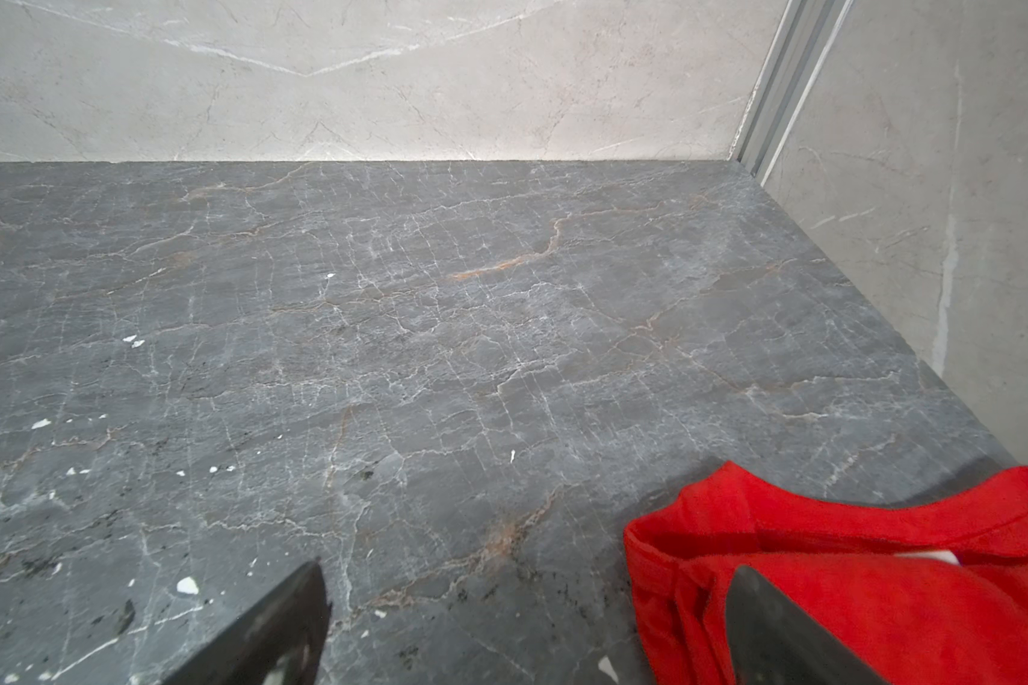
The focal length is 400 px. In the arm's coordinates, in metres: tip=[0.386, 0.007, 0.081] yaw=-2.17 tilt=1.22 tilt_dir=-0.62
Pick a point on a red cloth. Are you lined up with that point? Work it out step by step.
Red cloth: pixel (1009, 629)
Spot straight below the gripper: (514, 646)
Offset right in the image: about 0.160 m
Offset up in the image: about -0.001 m
Image right, in the arm's axes = (cos(yaw), sin(yaw)) = (cos(-2.17), sin(-2.17)) = (-0.564, -0.826)
Image up, in the arm's axes = (-sin(yaw), cos(yaw)) = (0.826, -0.564)
Move = offset right * image right + offset up * image up = 0.160 * (-0.564, -0.826) + (-0.001) * (0.826, -0.564) = (-0.091, -0.132) m
Target = tip + move = (0.386, 0.007) + (-0.091, -0.132) = (0.295, -0.125) m
Length of the move = sqrt((-0.091)^2 + (-0.132)^2) = 0.160 m
Lined up (within 0.02 m)? 0.160 >= 0.02, so no
